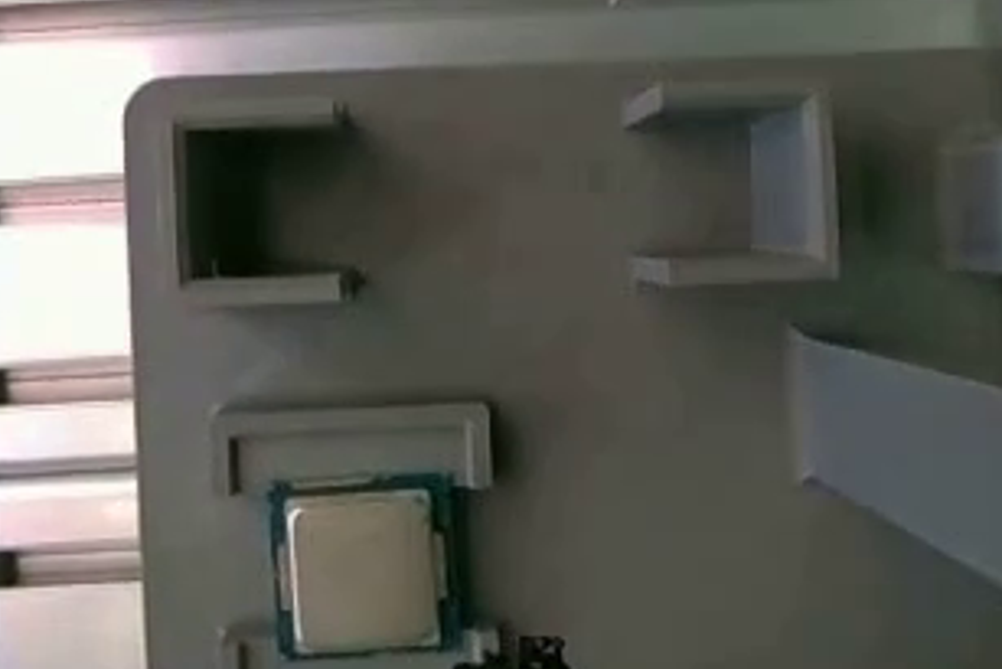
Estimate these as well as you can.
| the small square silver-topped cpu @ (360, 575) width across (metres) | 0.032 |
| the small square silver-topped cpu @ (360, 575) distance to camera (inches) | 10.3 |
